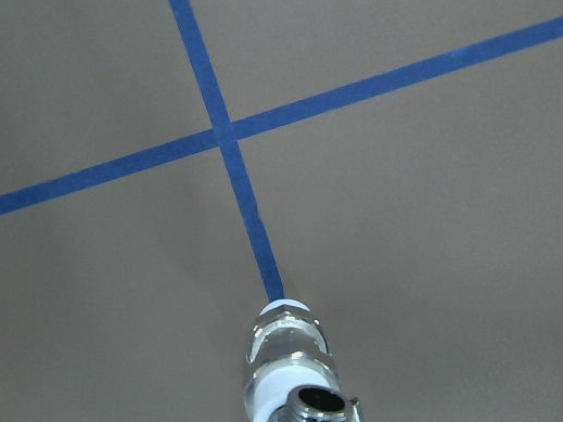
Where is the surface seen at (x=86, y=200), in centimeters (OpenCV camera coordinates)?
(-10.5, -0.6, 26.6)

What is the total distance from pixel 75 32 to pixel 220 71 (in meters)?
0.08

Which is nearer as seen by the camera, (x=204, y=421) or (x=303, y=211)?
(x=303, y=211)

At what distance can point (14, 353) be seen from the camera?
11.08 inches

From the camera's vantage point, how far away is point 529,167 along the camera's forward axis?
266mm

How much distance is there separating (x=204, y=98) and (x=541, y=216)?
18.9 centimetres

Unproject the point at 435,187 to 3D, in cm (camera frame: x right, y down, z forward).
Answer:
(8.1, -1.3, 26.7)

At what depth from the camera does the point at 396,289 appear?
0.28m

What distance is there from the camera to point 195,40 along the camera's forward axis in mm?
252

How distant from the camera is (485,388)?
289 mm

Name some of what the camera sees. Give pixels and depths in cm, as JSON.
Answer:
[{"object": "PPR valve", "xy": [284, 347], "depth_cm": 21.7}]

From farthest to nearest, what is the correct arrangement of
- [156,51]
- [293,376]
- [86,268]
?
[86,268] → [156,51] → [293,376]

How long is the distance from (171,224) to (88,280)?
0.06 m

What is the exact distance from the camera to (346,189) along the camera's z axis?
26.7 cm

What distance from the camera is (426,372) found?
0.940ft

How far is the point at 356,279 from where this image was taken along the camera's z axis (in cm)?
27.6

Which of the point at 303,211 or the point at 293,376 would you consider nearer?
the point at 293,376

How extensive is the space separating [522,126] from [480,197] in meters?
0.04
